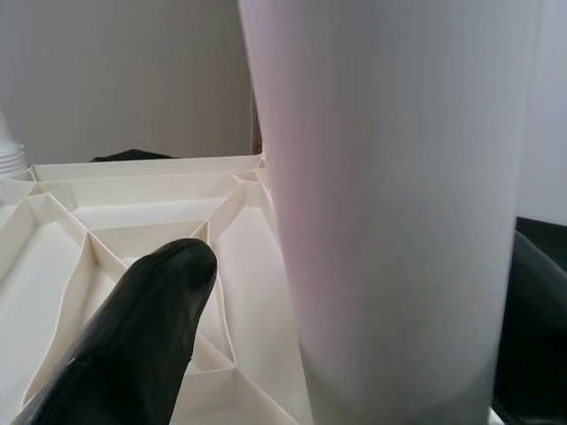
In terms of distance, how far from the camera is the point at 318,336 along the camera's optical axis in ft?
0.20

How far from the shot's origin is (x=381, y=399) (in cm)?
6.0

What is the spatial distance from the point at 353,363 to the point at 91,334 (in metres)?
0.04

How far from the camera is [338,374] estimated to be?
6.2cm

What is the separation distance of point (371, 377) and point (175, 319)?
39mm

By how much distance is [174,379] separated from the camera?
0.233 ft

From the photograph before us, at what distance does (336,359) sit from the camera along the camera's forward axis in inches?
2.42

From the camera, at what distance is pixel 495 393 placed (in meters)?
0.07

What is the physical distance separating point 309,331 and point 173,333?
0.03 metres

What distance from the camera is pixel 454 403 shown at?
2.37 inches

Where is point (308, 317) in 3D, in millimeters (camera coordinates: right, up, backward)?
(4, -19, -63)

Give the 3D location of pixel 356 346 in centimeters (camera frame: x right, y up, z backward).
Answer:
(1.2, -2.3, -5.8)

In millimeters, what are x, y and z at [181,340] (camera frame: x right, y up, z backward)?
(-21, -28, -75)

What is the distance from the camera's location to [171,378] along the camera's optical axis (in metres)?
0.07

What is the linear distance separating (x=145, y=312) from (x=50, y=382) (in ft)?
0.06

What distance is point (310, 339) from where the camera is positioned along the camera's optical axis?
0.07 metres
